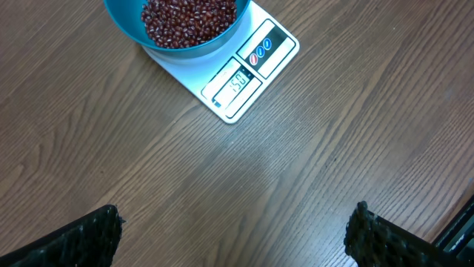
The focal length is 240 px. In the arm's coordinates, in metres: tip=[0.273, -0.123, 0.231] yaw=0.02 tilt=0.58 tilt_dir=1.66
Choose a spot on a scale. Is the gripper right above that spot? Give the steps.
Scale: at (248, 67)
Where the gripper would land: (244, 179)
Error right in the picture: about 0.005 m
Error up in the picture: about 0.152 m
Picture right, in the arm's axes = (cos(yaw), sin(yaw)) = (cos(0.02), sin(0.02)) = (1.000, 0.020)
Picture up, in the arm's axes = (-sin(yaw), cos(yaw)) = (-0.020, 1.000)
Move = error right * picture right + error up * picture up = 0.005 * (1.000, 0.020) + 0.152 * (-0.020, 1.000) = (0.002, 0.152) m
Target = tip + move = (0.273, -0.123) + (0.002, 0.152) = (0.275, 0.029) m
Distance to move = sqrt(0.002^2 + 0.152^2) = 0.152 m
Lined up (within 0.02 m)? 0.152 >= 0.02, so no
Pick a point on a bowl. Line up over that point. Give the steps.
Bowl: at (121, 18)
Where the gripper would land: (244, 179)
Error right in the picture: about -0.137 m
Error up in the picture: about 0.182 m
Picture right, in the arm's axes = (cos(yaw), sin(yaw)) = (cos(0.02), sin(0.02)) = (1.000, 0.020)
Picture up, in the arm's axes = (-sin(yaw), cos(yaw)) = (-0.020, 1.000)
Move = error right * picture right + error up * picture up = -0.137 * (1.000, 0.020) + 0.182 * (-0.020, 1.000) = (-0.141, 0.179) m
Target = tip + move = (0.273, -0.123) + (-0.141, 0.179) = (0.132, 0.056) m
Distance to move = sqrt((-0.141)^2 + 0.179^2) = 0.228 m
Lined up already (within 0.02 m)? 0.228 >= 0.02, so no
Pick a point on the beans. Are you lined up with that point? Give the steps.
Beans: at (188, 17)
Where the gripper would land: (244, 179)
Error right in the picture: about -0.069 m
Error up in the picture: about 0.199 m
Picture right, in the arm's axes = (cos(yaw), sin(yaw)) = (cos(0.02), sin(0.02)) = (1.000, 0.020)
Picture up, in the arm's axes = (-sin(yaw), cos(yaw)) = (-0.020, 1.000)
Move = error right * picture right + error up * picture up = -0.069 * (1.000, 0.020) + 0.199 * (-0.020, 1.000) = (-0.073, 0.198) m
Target = tip + move = (0.273, -0.123) + (-0.073, 0.198) = (0.200, 0.075) m
Distance to move = sqrt((-0.073)^2 + 0.198^2) = 0.211 m
Lined up (within 0.02 m)? 0.211 >= 0.02, so no
